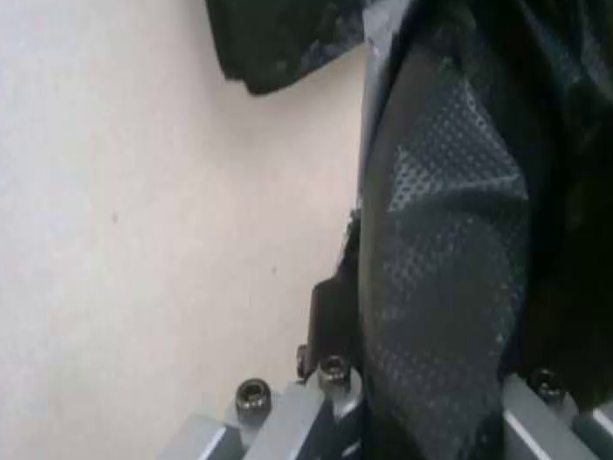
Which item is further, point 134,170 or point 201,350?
point 201,350

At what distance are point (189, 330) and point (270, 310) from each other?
0.090m

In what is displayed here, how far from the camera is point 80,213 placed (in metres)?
0.399

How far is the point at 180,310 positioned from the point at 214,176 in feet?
0.403

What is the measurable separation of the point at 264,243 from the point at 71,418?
10.10 inches

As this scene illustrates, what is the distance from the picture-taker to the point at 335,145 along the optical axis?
446 millimetres

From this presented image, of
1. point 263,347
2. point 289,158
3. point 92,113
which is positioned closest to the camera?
point 92,113

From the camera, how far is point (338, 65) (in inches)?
16.22

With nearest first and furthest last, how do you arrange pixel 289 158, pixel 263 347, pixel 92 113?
pixel 92 113, pixel 289 158, pixel 263 347

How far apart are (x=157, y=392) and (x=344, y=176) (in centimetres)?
28.4

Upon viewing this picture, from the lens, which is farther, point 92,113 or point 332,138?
point 332,138

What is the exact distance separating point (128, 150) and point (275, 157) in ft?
0.437

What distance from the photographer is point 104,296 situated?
17.29 inches

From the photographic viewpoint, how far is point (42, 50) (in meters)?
0.334

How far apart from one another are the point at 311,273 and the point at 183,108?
20.0 centimetres

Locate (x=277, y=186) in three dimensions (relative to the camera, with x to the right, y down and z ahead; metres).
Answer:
(-0.029, -0.034, 0.445)

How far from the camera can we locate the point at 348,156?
45.5cm

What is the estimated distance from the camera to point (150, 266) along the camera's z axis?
440 millimetres

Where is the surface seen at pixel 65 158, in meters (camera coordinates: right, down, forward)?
(-0.203, -0.045, 0.375)

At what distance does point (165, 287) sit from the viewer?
1.489ft

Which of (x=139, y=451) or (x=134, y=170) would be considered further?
(x=139, y=451)

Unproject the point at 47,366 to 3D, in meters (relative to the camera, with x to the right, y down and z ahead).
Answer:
(-0.262, 0.104, 0.452)

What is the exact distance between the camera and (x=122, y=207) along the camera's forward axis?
0.408 meters
